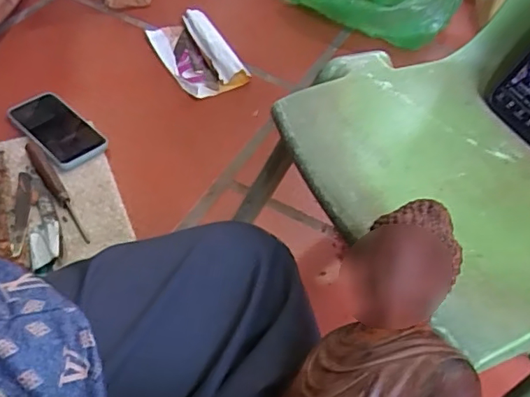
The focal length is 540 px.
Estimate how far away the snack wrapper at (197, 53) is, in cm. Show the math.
Endpoints: (186, 10), (244, 85)
Physical size: about 16.4 cm
Apparent size = sqrt((244 - 186)^2 + (85 - 10)^2) = 95 px
Depth = focal length * physical size / apparent size = 540 * 16.4 / 95 = 93.2 cm
